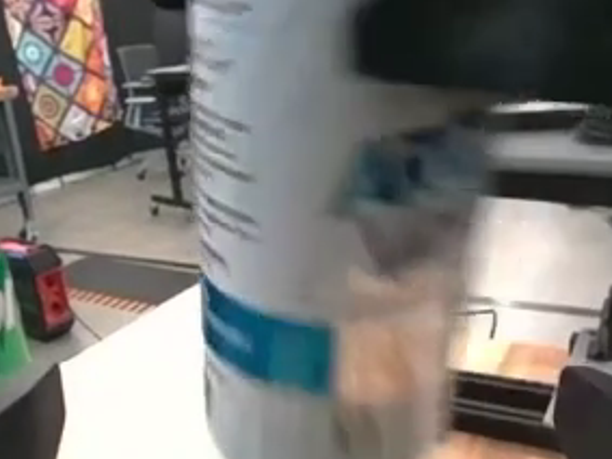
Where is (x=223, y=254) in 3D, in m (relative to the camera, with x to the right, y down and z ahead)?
(-0.015, 0.005, 0.127)

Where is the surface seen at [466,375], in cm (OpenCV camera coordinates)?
(15.0, 13.9, 67.2)

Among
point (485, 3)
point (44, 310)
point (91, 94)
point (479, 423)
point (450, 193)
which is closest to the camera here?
point (485, 3)

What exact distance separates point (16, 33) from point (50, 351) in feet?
12.19

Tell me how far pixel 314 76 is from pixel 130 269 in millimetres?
3700

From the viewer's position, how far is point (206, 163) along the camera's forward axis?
12.3 centimetres

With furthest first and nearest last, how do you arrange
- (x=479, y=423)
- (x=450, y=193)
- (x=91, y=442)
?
(x=479, y=423) > (x=91, y=442) > (x=450, y=193)

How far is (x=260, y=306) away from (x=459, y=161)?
1.68 inches

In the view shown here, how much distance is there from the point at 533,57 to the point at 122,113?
631.3 centimetres

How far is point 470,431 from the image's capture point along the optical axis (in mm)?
609

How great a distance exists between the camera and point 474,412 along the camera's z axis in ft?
2.00

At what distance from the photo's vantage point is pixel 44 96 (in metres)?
5.76

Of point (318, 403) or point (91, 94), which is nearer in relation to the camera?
point (318, 403)

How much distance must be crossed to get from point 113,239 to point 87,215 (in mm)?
690

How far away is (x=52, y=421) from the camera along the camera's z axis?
3.91 inches

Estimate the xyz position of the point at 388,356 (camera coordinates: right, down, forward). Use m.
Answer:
(0.015, 0.024, 0.131)

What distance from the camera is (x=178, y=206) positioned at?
4.63 m

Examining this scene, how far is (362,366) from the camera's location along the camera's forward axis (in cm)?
13.0

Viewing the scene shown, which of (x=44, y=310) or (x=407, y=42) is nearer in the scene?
(x=407, y=42)

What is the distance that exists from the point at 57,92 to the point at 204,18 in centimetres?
618.0

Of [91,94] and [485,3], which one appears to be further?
[91,94]

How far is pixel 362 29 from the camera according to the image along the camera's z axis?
0.10m

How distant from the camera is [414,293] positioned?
126 millimetres
